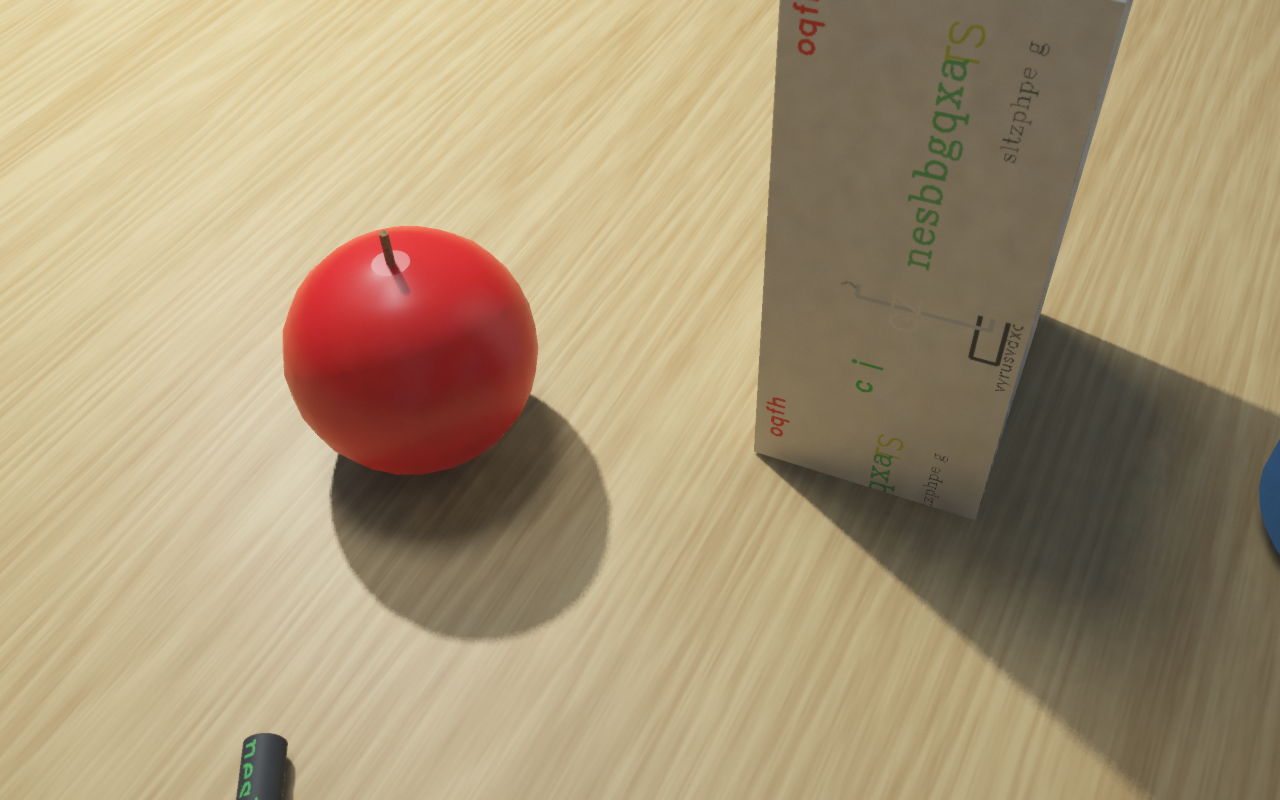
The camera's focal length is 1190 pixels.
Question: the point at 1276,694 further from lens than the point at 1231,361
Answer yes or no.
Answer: no

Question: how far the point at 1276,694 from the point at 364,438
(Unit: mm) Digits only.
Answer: 240

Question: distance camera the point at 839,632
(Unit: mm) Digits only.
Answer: 311

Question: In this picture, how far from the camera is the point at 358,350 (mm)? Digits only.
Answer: 306

